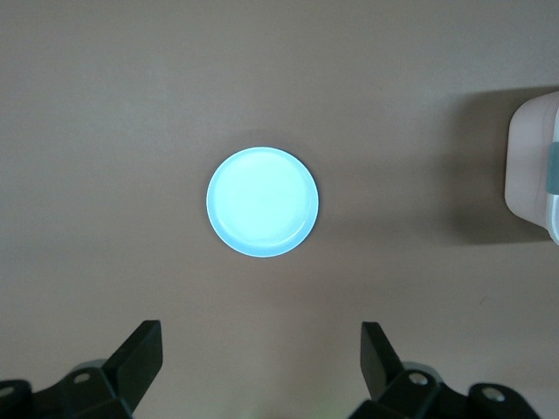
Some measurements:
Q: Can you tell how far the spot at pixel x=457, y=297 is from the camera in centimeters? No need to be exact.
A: Relative to the camera, the spot at pixel x=457, y=297 sits at a depth of 61 cm.
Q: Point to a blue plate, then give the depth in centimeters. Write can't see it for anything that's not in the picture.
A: x=261, y=202, 58 cm
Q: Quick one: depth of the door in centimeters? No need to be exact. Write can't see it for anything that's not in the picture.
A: can't see it
